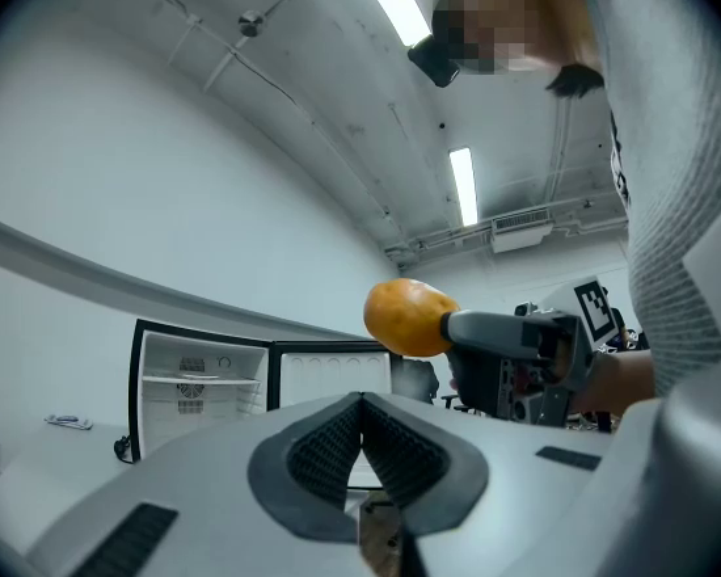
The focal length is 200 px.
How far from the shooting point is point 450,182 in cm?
265.5

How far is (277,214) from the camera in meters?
1.734

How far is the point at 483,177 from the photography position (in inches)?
99.04

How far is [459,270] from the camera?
387.7 cm

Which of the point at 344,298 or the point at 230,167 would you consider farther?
the point at 344,298

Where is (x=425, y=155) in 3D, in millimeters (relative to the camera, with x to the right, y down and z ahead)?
(864, -1777, 2286)

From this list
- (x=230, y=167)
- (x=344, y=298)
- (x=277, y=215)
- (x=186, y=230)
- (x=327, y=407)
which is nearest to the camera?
(x=327, y=407)

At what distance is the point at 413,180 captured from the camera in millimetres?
2651

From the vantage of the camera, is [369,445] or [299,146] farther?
[299,146]

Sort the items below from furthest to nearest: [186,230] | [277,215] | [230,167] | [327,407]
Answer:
[277,215]
[230,167]
[186,230]
[327,407]

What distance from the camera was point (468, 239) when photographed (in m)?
3.898

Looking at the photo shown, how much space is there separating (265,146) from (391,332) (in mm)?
2445

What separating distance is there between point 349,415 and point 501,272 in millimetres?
4397

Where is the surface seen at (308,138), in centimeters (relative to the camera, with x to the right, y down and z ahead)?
(-57.8, -169.8, 188.4)

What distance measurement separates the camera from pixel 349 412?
0.295ft

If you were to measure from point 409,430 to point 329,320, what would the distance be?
2.056 metres

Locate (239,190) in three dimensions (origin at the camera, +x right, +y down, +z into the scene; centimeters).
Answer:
(-100.4, -81.7, 139.6)

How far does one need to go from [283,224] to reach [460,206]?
221.0 cm

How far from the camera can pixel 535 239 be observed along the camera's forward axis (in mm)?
3024

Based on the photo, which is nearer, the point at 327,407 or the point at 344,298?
the point at 327,407

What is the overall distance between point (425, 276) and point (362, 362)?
12.881ft

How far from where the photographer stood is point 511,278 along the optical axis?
3312mm

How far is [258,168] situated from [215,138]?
488 millimetres
